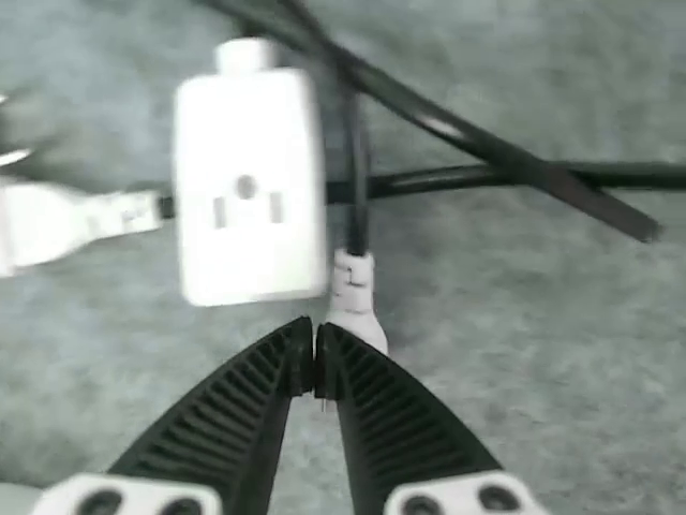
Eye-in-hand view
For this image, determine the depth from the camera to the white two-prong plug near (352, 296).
I'd estimate 0.127 m.
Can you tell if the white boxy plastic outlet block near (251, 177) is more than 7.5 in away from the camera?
No.
